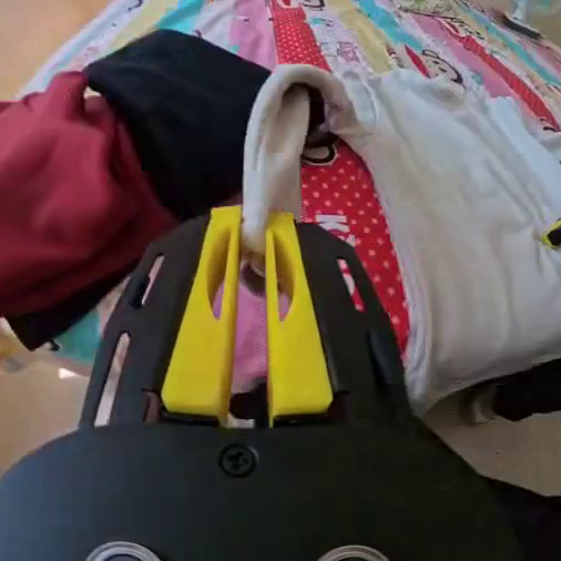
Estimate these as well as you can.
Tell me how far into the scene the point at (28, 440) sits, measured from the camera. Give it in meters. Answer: Looks like 0.857 meters.
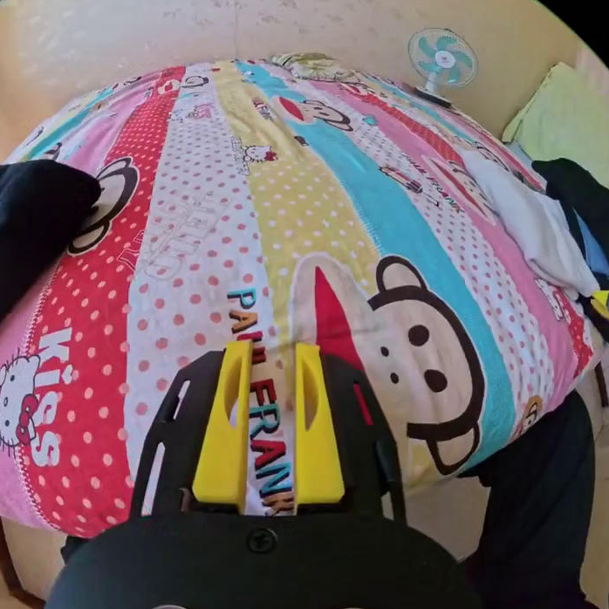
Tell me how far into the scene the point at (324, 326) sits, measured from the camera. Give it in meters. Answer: Looks like 0.181 meters.
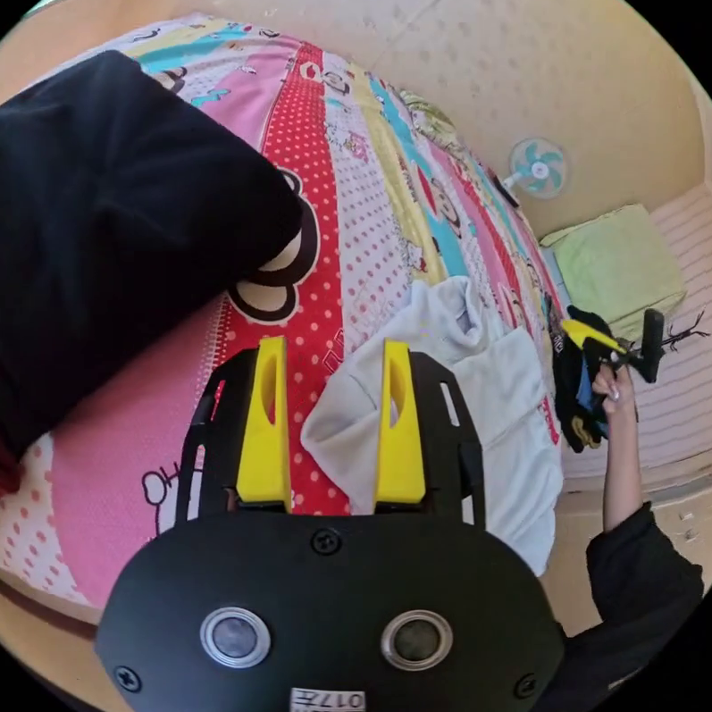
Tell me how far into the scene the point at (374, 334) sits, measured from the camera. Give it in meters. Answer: Looks like 0.257 meters.
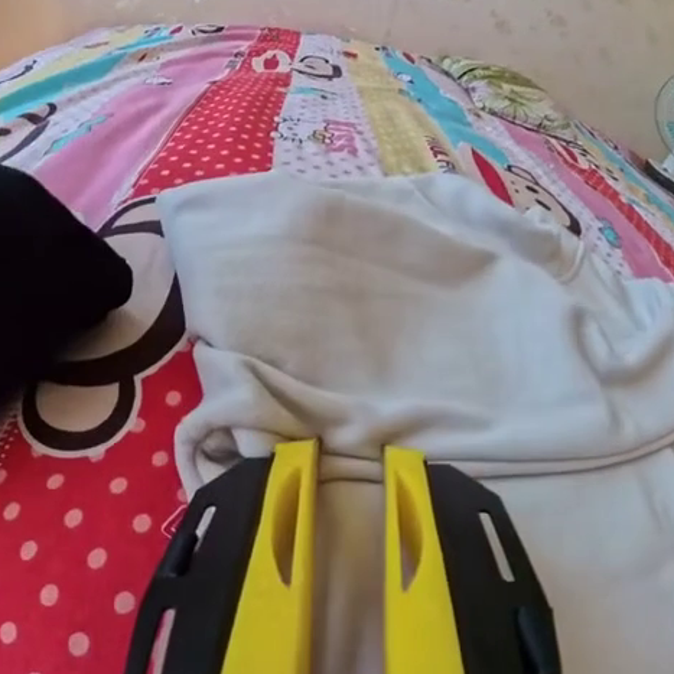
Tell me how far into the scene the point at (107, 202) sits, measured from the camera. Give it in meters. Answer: Looks like 0.289 meters.
